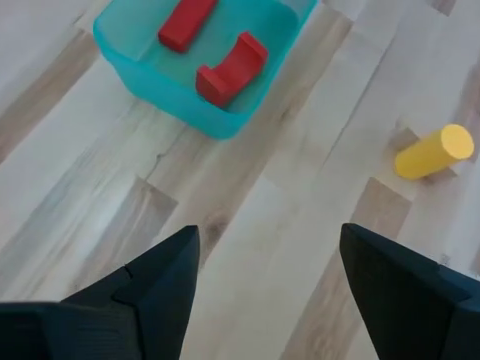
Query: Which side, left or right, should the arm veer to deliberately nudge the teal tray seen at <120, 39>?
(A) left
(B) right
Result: A
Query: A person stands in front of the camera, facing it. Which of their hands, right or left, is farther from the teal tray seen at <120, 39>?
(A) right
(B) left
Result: B
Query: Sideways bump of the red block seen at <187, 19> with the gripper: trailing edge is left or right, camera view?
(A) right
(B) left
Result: A
